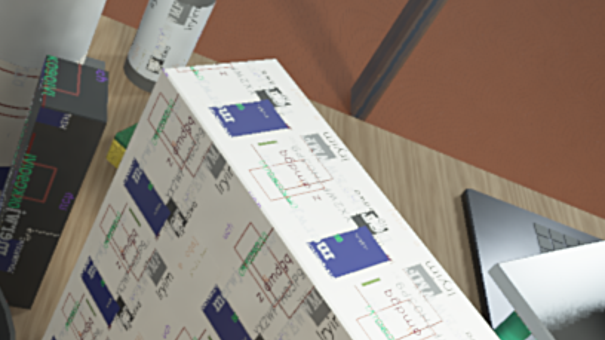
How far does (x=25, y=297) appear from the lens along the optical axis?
567mm

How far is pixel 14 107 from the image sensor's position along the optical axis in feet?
1.756

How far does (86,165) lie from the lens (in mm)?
489

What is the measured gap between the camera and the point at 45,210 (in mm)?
510

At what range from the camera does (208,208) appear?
12.14 inches

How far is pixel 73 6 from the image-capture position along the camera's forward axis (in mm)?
496

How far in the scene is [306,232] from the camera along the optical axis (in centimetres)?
28.8

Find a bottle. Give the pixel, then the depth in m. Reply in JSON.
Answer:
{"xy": [180, 2], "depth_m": 0.741}
